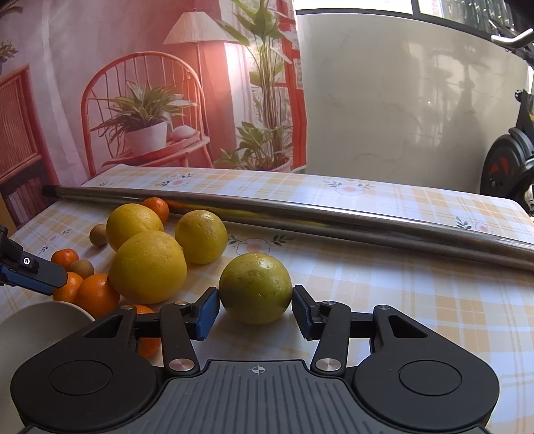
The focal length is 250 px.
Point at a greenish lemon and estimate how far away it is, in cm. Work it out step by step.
Location: (255, 286)
Opposite edges: (218, 288), (292, 288)
Span in the image = 292 - 218 = 74 px
Real span ≈ 4.0 cm
Depth = focal length × real span / span in the image = 250 × 4.0 / 74 = 13.5 cm
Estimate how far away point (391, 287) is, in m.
0.167
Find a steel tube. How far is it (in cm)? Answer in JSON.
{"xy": [300, 208], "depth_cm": 22.4}
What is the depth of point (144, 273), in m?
0.158
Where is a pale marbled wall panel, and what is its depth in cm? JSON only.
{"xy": [400, 99], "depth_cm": 91.7}
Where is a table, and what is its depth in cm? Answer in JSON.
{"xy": [383, 267], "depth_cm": 18.6}
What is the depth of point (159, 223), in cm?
22.4
